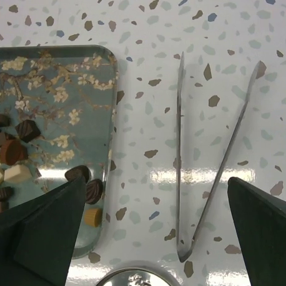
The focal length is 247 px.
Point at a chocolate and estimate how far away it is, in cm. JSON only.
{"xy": [10, 153], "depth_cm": 33.2}
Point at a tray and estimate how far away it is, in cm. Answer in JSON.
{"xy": [112, 93], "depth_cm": 36.4}
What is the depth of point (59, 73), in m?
0.383
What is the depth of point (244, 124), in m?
0.337
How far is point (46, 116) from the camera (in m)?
0.371
